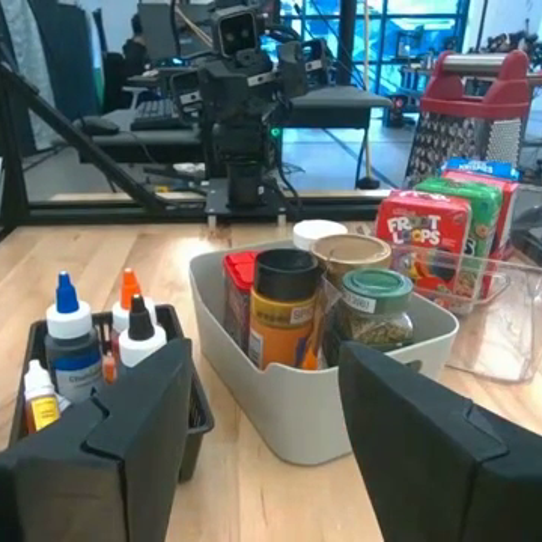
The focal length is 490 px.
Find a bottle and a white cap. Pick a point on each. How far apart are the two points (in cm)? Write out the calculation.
Bottle: pixel (74, 359), depth ≈ 30.7 cm
White cap: pixel (312, 231), depth ≈ 40.4 cm
Difference in the image plane ≈ 18.8 cm
Depth difference = 40.4 - 30.7 = 9.7 cm
Distance = √(difference in the image plane² + depth difference²) = √(18.8² + 9.7²) = 21.2 cm
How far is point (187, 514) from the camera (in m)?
0.286
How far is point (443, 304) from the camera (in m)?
0.407
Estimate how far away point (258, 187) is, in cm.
75.1
